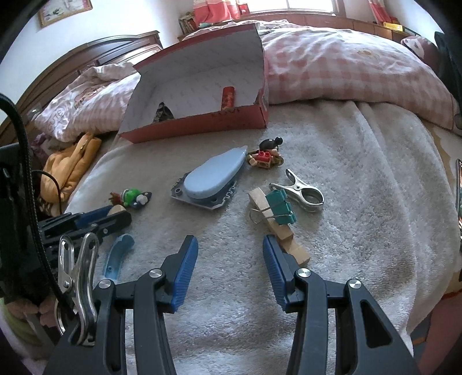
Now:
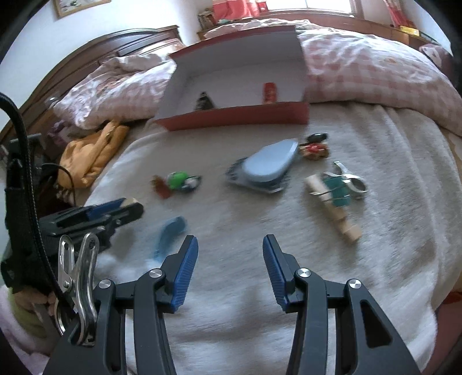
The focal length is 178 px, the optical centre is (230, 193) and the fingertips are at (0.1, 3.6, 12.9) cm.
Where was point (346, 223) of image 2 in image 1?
[293, 242]
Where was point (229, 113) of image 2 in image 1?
[186, 122]
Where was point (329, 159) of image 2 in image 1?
[283, 166]
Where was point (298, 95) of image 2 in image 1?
[254, 98]
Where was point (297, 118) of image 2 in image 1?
[254, 123]
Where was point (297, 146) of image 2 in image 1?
[245, 155]
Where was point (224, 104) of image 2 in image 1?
[182, 114]
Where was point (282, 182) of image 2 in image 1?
[224, 196]
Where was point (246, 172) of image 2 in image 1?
[187, 187]
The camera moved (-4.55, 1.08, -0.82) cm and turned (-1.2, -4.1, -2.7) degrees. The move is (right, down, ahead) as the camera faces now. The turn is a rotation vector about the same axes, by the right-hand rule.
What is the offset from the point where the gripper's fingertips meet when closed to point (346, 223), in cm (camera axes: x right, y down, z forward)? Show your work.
In image 1: (293, 242)
Lens distortion: too large to triangulate
Estimated depth ≈ 12.3 cm
Right of the camera ≈ 9.6 cm
Down from the camera ≈ 2.4 cm
From the fingertips = (right, down, depth) - fingertips = (9.6, 2.4, 12.3) - (0.1, 3.6, 12.9) = (9.5, -1.2, -0.6) cm
If I closed now, would that point be between the fingertips? no
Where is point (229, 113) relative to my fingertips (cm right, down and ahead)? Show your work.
In image 1: (186, 122)
Lens distortion: too large to triangulate
Estimated depth ≈ 24.9 cm
Right of the camera ≈ -0.2 cm
Down from the camera ≈ -12.1 cm
From the fingertips = (right, down, depth) - fingertips = (-0.2, -12.1, 24.9) - (0.1, 3.6, 12.9) = (-0.3, -15.7, 12.0) cm
If I closed now, would that point be between the fingertips? no
